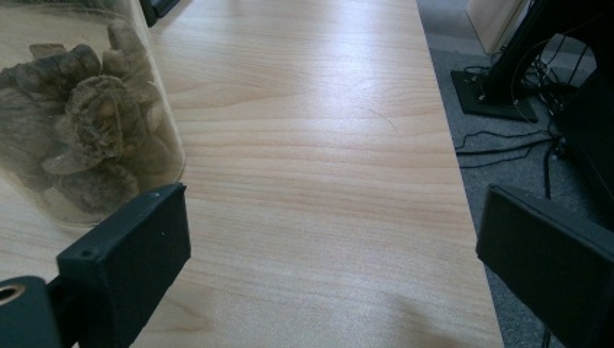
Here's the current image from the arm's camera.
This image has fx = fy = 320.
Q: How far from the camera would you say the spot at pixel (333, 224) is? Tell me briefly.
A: Roughly 5.3 inches from the viewpoint.
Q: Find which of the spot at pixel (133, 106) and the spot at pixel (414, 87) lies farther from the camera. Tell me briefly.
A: The spot at pixel (414, 87) is the farther one.
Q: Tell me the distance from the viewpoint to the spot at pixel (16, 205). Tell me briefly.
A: 5.1 inches or so.
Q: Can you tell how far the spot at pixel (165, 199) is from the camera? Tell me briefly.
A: It's 3.1 inches away.
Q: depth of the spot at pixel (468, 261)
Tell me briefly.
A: About 5.0 inches.
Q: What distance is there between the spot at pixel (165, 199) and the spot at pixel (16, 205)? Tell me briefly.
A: They're about 3.9 inches apart.
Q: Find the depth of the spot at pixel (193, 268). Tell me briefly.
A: It's about 4.7 inches away.
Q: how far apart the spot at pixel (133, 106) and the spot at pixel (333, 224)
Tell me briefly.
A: Somewhere around 3.5 inches.
